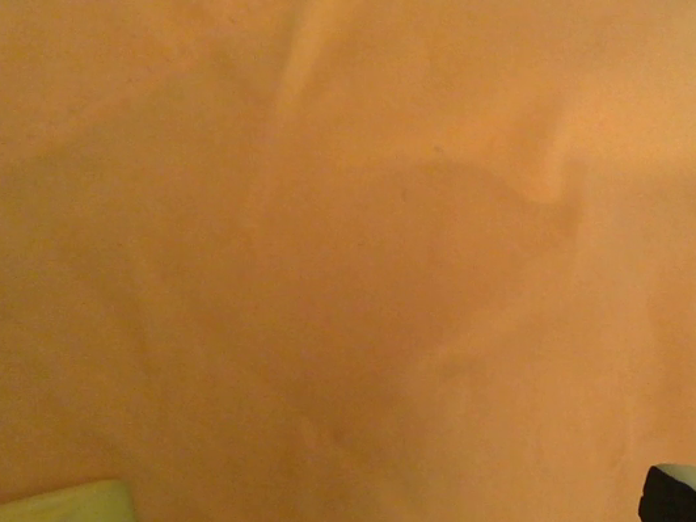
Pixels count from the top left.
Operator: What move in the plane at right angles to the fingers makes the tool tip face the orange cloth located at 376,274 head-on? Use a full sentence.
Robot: Aiming the tool tip at the orange cloth located at 376,274 without moving forward requires 0.2 cm to the left and 2.4 cm up.
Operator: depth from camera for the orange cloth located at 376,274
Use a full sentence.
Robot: Along the camera's viewing axis, the orange cloth located at 376,274 is 12.5 cm out.
